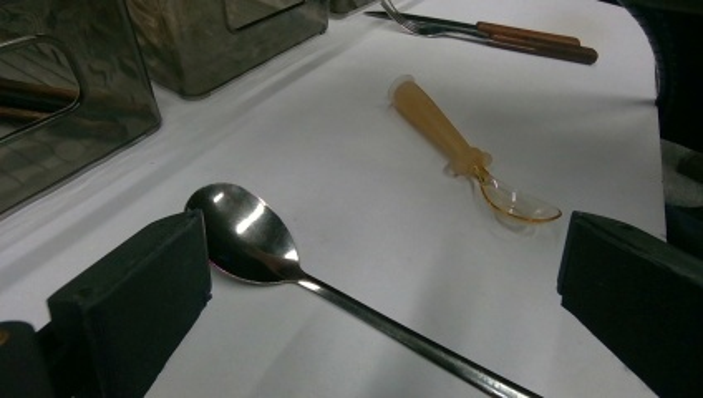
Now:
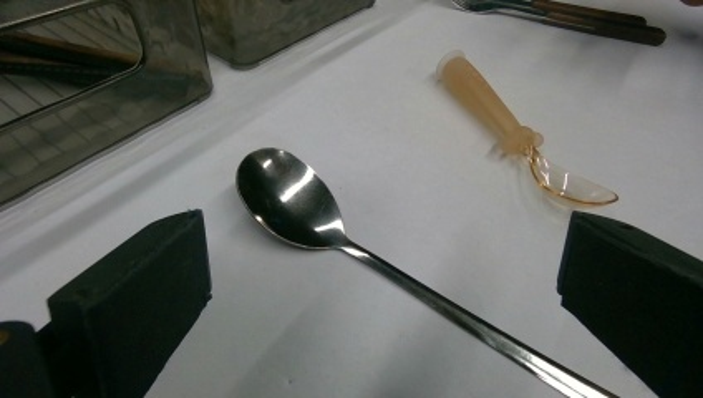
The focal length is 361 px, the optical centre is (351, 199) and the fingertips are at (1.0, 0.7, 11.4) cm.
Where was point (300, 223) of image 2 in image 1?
[253, 258]
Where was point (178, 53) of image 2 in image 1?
[122, 87]
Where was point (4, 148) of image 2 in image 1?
out of view
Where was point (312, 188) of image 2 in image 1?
[264, 221]
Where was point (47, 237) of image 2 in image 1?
out of view
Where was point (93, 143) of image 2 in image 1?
[28, 186]
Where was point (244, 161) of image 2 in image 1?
[191, 199]
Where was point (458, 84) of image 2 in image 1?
[409, 107]
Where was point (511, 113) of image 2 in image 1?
[460, 135]
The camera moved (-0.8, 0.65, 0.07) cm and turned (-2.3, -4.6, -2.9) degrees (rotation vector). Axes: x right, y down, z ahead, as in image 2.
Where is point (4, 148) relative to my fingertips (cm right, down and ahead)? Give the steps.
Same point in image 1: out of view, so can't triangulate
Depth ~ 13.4 cm
Right of the camera = (x - centre x) * depth / focal length = (4 - 351) * 13.4 / 361 = -12.9 cm
Down from the camera = (y - centre y) * depth / focal length = (148 - 199) * 13.4 / 361 = -1.9 cm
Offset = (right, down, depth) - fingertips = (-12.9, -1.9, 13.4) - (1.0, 0.7, 11.4) = (-13.9, -2.6, 2.0) cm
Would the fingertips close on that exact spot? no
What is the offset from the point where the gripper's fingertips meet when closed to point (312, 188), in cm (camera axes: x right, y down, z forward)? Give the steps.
Same point in image 1: (264, 221)
Lens distortion: small
Without the rotation = (264, 221) rotated by (2.3, 4.6, 2.9) degrees = (294, 203)
Disparity in x = 294 - 312 = -18 px
Pixels from centre = 294 - 351 = -57 px
Depth = (focal length * move right - pixels from centre * move ahead) / disparity = (361 * (-0.8) - (-57) * 0.07) / (-18) = (-288.8 - (-3.99)) / (-18) = -284.81 / (-18) = 15.8 cm
Right of the camera = (x - centre x) * depth / focal length = (312 - 351) * 15.8 / 361 = -1.7 cm
Down from the camera = (y - centre y) * depth / focal length = (188 - 199) * 15.8 / 361 = -0.5 cm
Offset = (right, down, depth) - fingertips = (-1.7, -0.5, 15.8) - (1.0, 0.7, 11.4) = (-2.7, -1.2, 4.4) cm
Would the fingertips close on that exact spot? no
